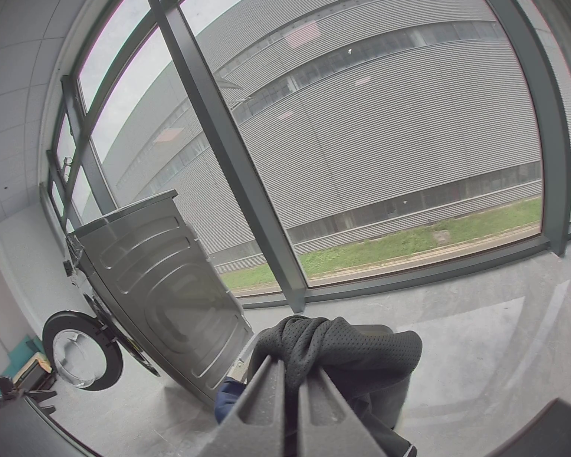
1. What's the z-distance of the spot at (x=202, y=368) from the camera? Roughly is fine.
55 centimetres, roughly.
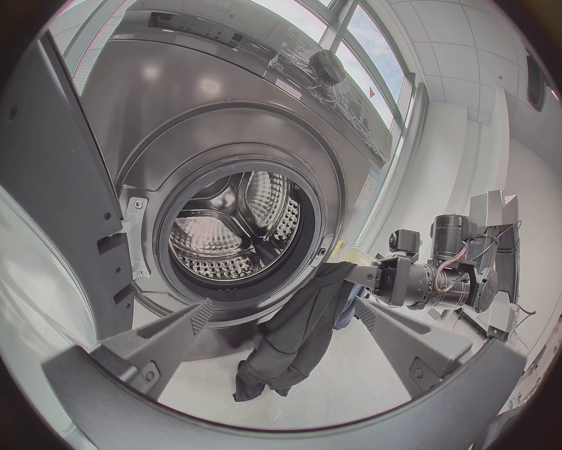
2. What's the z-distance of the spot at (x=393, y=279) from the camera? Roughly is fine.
15 centimetres, roughly.
